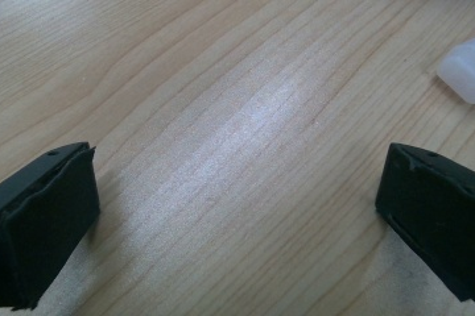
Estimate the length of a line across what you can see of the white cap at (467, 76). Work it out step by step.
Actual size ≈ 2.3 cm
Endpoints: (467, 41), (467, 102)
Size in pixels = 102 - 41 = 61 px
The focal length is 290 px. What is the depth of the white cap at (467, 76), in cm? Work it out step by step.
Distance from the camera = focal length · actual size / size in pixels = 290 · 2.3 / 61 = 10.9 cm
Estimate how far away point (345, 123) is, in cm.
11.0
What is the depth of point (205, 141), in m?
0.106
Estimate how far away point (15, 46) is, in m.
0.122
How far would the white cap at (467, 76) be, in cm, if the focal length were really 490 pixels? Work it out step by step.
Distance from the camera = focal length · actual size / size in pixels = 490 · 2.3 / 61 = 18.5 cm
